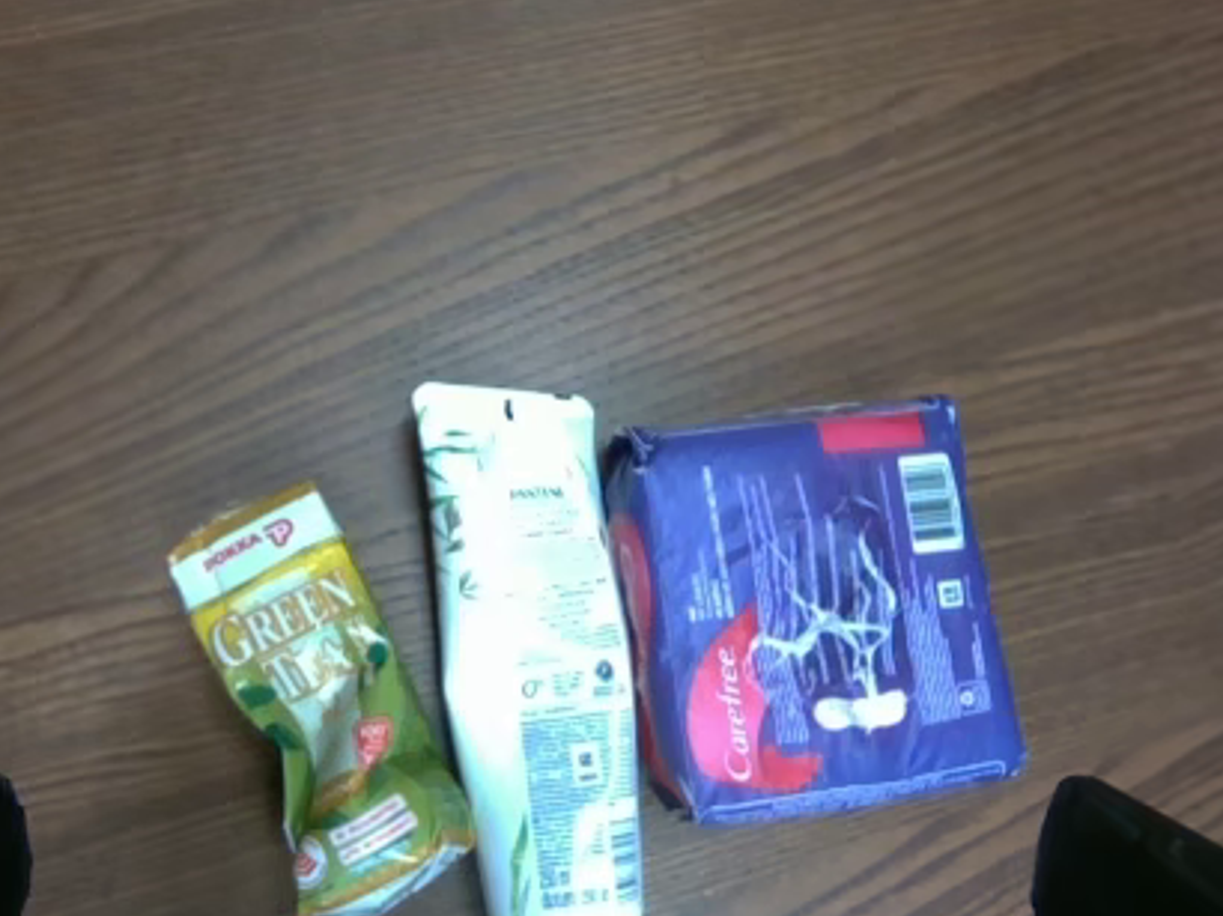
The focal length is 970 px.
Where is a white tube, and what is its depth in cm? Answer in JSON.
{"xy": [535, 675], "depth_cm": 31.7}
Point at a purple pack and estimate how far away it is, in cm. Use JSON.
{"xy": [827, 705], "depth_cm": 30.6}
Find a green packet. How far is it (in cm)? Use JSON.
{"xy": [269, 586], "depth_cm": 30.3}
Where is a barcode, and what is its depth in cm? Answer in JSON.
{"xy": [935, 511], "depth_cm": 31.9}
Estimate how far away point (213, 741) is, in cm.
33.6
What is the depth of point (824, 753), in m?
0.305
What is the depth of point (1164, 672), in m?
0.384
